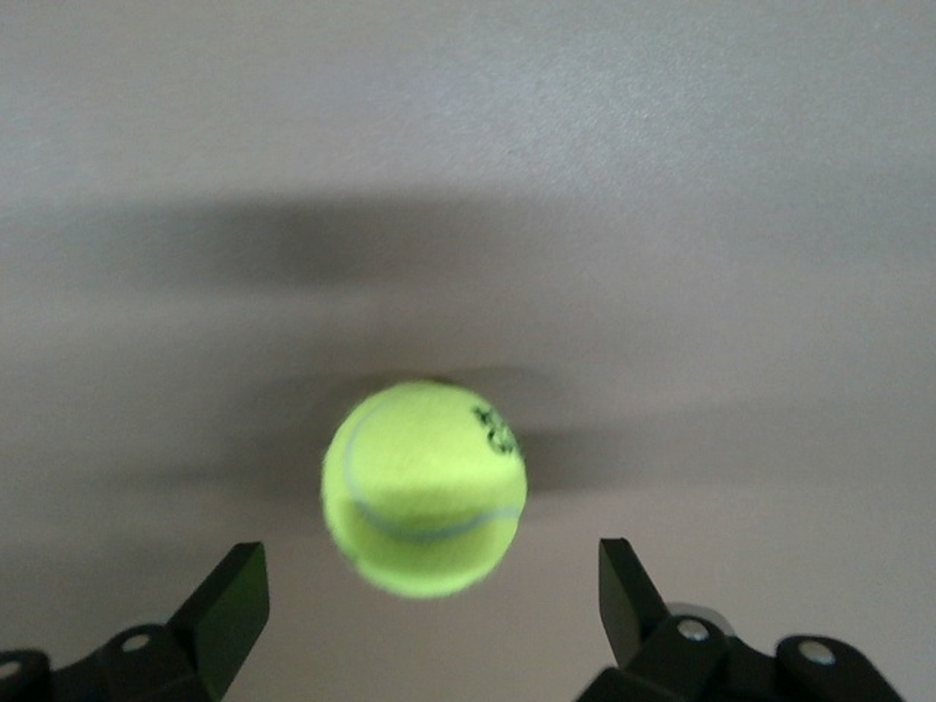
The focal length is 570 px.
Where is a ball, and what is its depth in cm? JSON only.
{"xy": [424, 474], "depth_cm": 17.3}
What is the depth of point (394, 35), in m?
0.182
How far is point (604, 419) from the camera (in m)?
0.222
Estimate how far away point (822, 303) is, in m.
0.211
